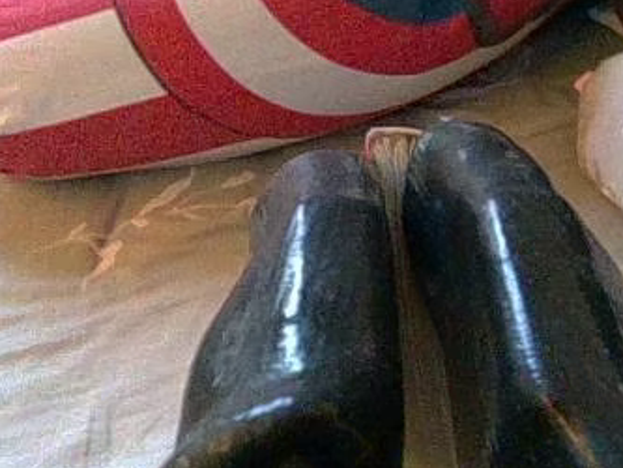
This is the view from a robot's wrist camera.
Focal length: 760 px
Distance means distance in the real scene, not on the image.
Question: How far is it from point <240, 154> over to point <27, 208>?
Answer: approximately 0.210 meters

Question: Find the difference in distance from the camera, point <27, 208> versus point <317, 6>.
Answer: approximately 0.159 meters

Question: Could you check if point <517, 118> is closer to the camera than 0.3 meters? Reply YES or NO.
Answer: NO

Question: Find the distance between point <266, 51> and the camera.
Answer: approximately 0.572 meters

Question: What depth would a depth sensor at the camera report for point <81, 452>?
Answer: approximately 0.505 meters

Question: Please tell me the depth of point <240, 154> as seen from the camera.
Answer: approximately 0.668 meters

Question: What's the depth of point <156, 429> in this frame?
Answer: approximately 0.502 meters

